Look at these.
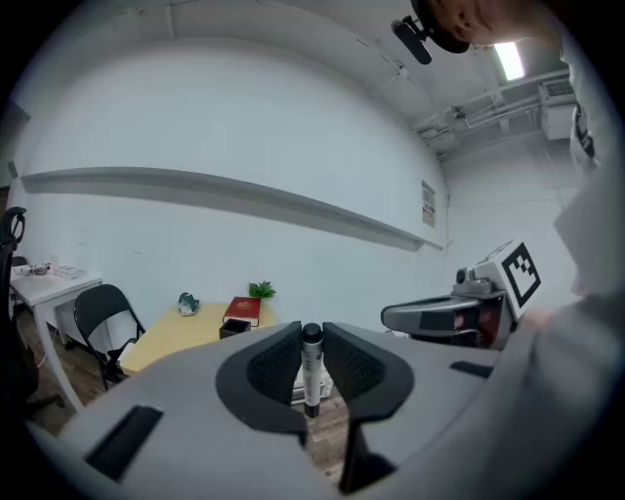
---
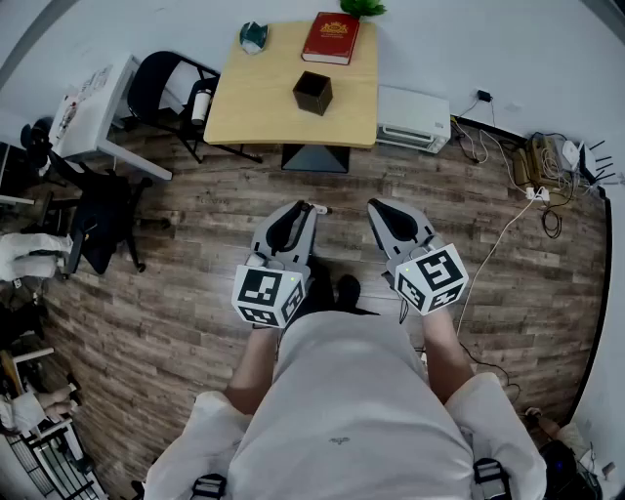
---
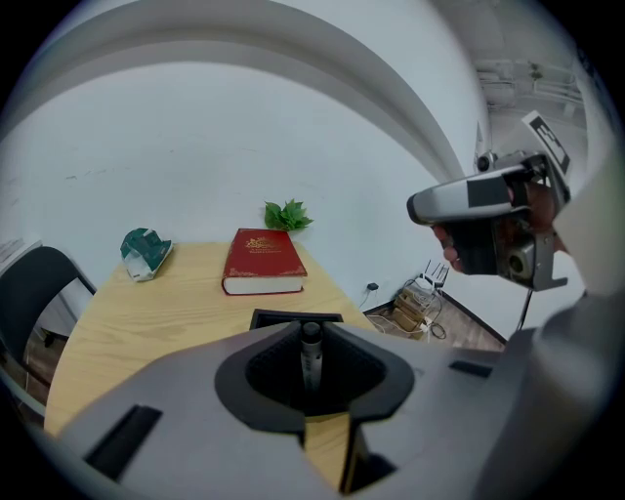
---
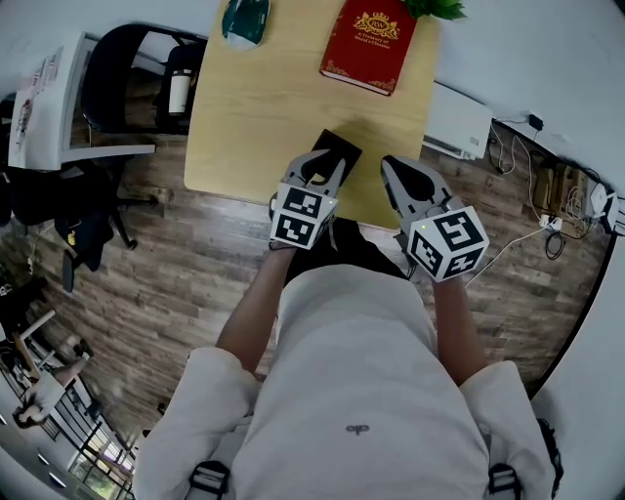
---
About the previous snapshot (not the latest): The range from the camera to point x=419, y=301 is 1.235 meters.
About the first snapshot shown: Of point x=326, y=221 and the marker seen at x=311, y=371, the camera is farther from point x=326, y=221.
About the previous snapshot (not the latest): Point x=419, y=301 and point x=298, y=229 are 1.413 meters apart.
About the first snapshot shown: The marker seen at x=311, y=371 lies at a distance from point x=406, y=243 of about 1.909 meters.
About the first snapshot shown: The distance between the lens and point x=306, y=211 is 1.082 meters.
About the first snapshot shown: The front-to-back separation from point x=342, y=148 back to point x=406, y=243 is 0.606 meters.
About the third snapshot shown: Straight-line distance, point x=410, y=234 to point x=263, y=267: 1.159 meters.
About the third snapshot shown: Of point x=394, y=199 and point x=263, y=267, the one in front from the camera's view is point x=263, y=267.
